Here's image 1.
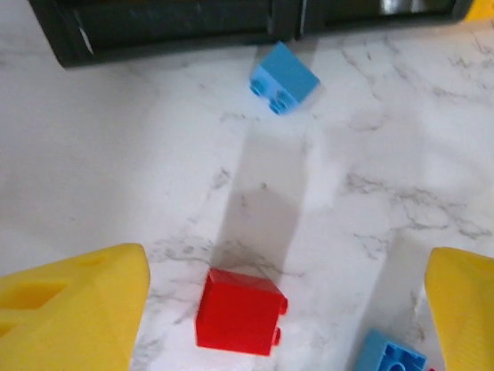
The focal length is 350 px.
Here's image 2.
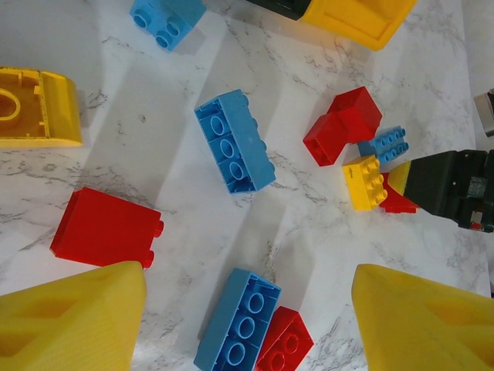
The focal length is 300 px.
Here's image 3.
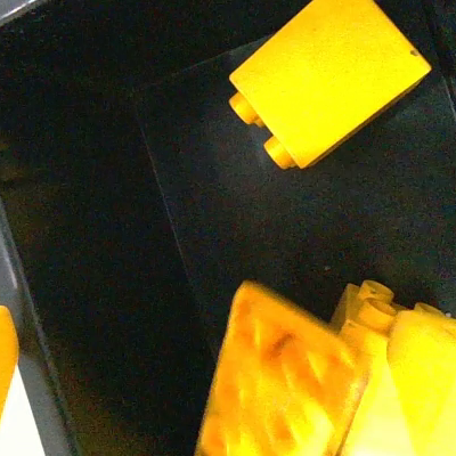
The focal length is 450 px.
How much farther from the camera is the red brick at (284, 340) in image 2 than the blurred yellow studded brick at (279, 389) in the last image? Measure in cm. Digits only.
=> 9
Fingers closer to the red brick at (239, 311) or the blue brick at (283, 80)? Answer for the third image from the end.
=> red brick
